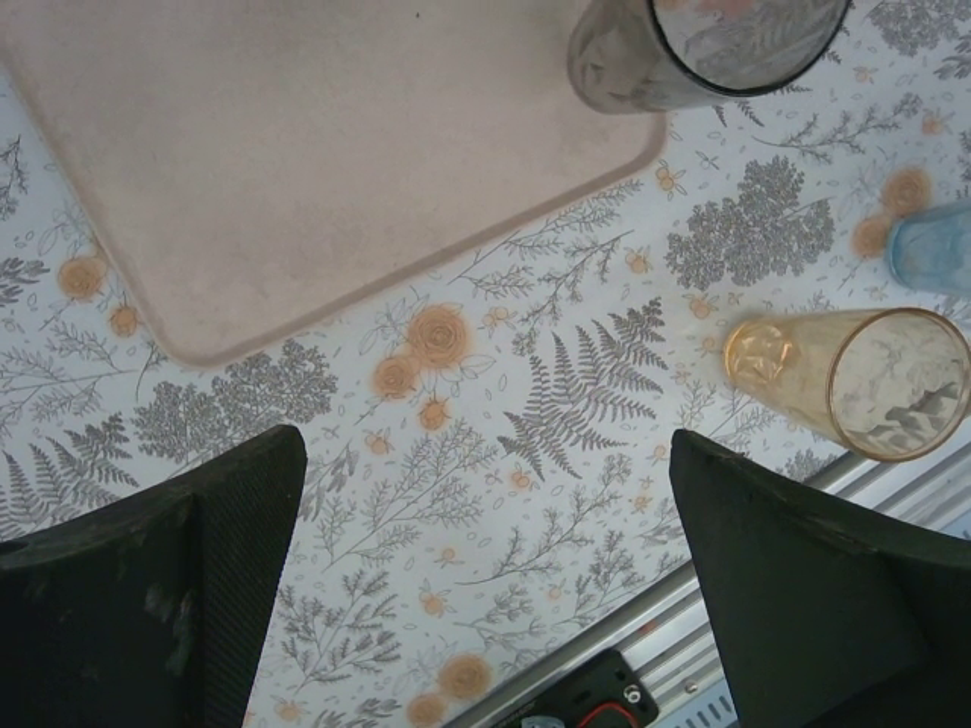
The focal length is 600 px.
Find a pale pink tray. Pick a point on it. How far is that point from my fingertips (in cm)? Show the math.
Where the fingertips would meet: pixel (484, 440), depth ≈ 14.9 cm
Pale pink tray: pixel (270, 158), depth ≈ 39.5 cm
Ahead = object depth - fingertip depth = 39.5 - 14.9 = 24.6 cm
Right of the fingertips ≈ -14.1 cm
Down from the fingertips ≈ -15.7 cm
Straight-line distance = √(ahead² + right² + down²) = √(24.6² + (-14.1)² + (-15.7)²) = 32.4 cm
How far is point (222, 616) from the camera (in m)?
0.104
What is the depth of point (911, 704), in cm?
6.7
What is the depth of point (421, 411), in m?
0.430
